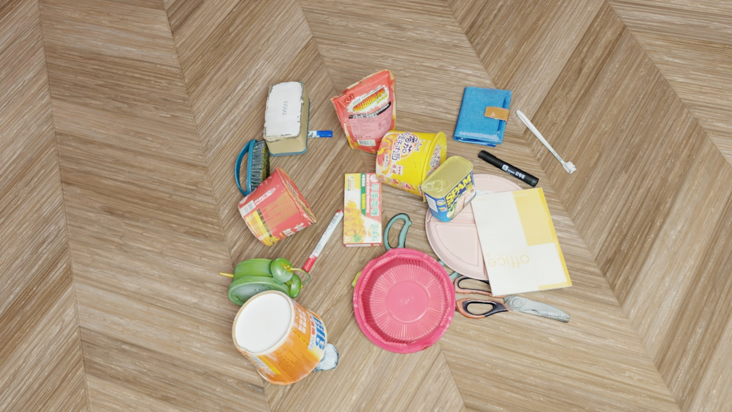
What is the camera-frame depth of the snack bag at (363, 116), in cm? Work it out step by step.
Edges: (374, 73), (374, 153)
Physical span across the view ~ 16.1 cm
Span in pixels = 153 - 73 = 80 px
Focal length ~ 520 px
Distance from the camera = focal length * physical span / span in pixels = 520 * 16.1 / 80 = 104.7 cm
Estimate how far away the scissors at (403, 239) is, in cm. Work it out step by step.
Edges: (395, 215), (453, 282)
Physical span across the view ~ 17.5 cm
Span in pixels = sqrt((453 - 395)**2 + (282 - 215)**2) = 89 px
Distance from the camera = focal length * physical span / span in pixels = 520 * 17.5 / 89 = 102.2 cm
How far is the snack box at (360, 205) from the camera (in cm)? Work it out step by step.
Edges: (362, 173), (362, 246)
Physical span across the view ~ 15.1 cm
Span in pixels = 246 - 173 = 73 px
Distance from the camera = focal length * physical span / span in pixels = 520 * 15.1 / 73 = 107.6 cm
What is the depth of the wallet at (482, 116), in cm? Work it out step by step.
Edges: (487, 88), (477, 144)
Physical span across the view ~ 12.2 cm
Span in pixels = sqrt((487 - 477)**2 + (144 - 88)**2) = 57 px
Distance from the camera = focal length * physical span / span in pixels = 520 * 12.2 / 57 = 111.3 cm
